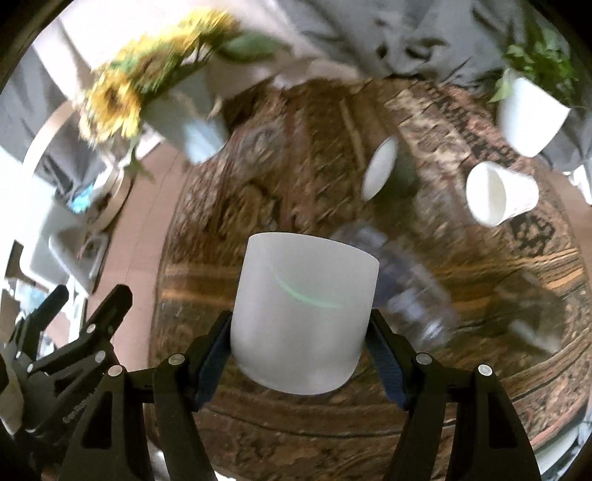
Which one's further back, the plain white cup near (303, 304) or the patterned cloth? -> the patterned cloth
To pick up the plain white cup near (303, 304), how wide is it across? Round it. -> ~6 cm
